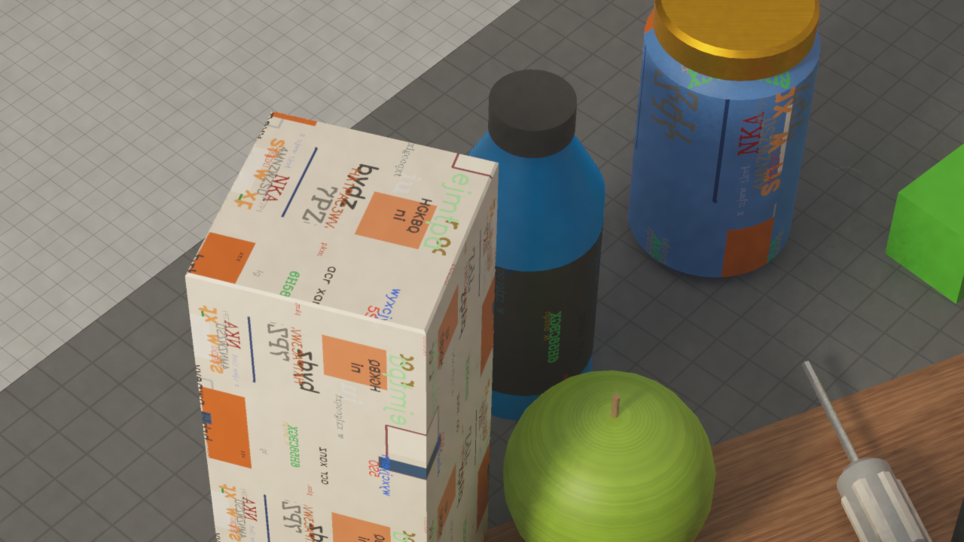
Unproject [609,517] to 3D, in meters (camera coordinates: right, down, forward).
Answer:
(0.043, 0.083, 0.773)

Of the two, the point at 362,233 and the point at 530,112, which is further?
the point at 530,112

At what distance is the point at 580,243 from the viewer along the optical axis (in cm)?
80.5

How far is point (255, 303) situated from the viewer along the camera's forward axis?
659 mm

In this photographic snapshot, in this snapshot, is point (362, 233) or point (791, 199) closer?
point (362, 233)

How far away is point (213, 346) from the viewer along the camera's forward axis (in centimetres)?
68.0

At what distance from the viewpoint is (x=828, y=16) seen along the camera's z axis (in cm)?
102.3

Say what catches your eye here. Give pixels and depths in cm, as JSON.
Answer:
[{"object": "bottle", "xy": [541, 239], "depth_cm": 79.5}, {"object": "jar", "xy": [721, 130], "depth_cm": 85.0}]

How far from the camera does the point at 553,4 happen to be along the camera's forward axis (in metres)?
1.026

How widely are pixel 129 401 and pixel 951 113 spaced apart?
0.370m

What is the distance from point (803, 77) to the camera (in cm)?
84.6

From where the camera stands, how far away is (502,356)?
84.2cm

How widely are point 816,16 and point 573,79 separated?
174 mm

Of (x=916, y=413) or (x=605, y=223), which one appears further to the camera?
(x=605, y=223)

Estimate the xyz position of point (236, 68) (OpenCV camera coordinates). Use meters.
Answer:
(-0.209, -0.172, 1.967)

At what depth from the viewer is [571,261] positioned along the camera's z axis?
809 millimetres

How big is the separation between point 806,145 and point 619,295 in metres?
0.118

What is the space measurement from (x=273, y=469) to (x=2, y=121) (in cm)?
126.2
